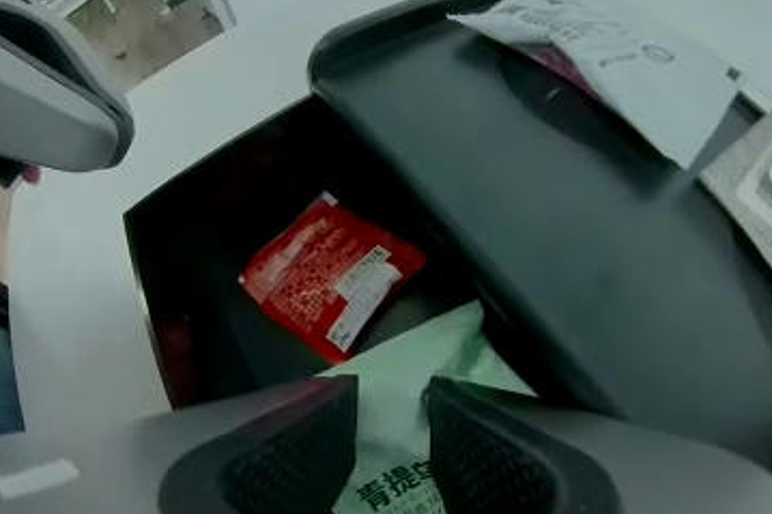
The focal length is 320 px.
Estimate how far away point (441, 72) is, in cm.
10.7
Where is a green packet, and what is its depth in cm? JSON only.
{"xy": [405, 506], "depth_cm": 9.4}
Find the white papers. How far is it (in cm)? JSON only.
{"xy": [603, 39], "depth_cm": 9.7}
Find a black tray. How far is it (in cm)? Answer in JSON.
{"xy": [581, 237], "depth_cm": 7.5}
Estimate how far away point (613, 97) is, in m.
0.08
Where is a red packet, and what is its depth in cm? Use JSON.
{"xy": [330, 274], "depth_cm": 13.1}
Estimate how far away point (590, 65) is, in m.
0.09
